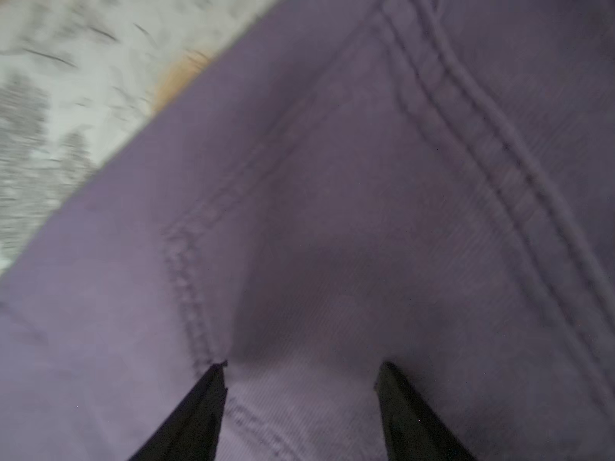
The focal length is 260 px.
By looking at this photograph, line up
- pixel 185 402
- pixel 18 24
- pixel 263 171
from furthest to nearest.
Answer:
pixel 18 24
pixel 263 171
pixel 185 402

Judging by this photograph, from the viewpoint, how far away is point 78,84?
118mm

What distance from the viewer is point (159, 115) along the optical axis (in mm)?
110

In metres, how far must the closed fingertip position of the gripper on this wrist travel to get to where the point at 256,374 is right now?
0.024

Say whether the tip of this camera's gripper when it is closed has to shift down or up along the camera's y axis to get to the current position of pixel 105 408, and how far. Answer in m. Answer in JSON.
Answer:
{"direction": "down", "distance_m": 0.029}

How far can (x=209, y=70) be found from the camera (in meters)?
0.103

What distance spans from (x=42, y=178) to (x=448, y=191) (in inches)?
7.44

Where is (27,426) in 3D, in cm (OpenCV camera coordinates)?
(-14.9, 9.7, 13.4)

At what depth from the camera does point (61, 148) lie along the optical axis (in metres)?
0.125

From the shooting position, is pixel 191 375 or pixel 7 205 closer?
pixel 191 375

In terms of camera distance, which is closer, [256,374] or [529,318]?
[529,318]

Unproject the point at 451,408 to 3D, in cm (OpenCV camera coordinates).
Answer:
(5.1, 5.9, 9.3)

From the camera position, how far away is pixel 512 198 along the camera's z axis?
0.082 meters

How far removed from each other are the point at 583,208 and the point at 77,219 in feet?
0.663

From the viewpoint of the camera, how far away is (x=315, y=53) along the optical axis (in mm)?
92

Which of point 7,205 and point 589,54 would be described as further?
point 7,205

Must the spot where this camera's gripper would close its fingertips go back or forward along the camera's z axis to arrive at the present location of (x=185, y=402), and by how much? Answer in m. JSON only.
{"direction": "back", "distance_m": 0.023}

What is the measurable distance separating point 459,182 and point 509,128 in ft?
0.065

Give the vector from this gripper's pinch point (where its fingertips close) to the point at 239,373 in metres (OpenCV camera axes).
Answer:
(-0.028, 0.006, 0.014)

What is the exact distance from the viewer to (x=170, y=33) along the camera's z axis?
10.5cm

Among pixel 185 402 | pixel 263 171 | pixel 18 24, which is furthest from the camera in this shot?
pixel 18 24

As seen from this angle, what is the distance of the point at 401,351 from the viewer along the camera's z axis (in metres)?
0.095

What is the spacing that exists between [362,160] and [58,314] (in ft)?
0.538

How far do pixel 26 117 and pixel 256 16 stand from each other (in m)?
0.129

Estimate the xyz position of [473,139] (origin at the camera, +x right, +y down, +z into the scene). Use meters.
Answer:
(0.053, -0.027, 0.083)

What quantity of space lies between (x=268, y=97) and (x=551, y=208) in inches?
3.93

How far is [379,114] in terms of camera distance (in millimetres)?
89
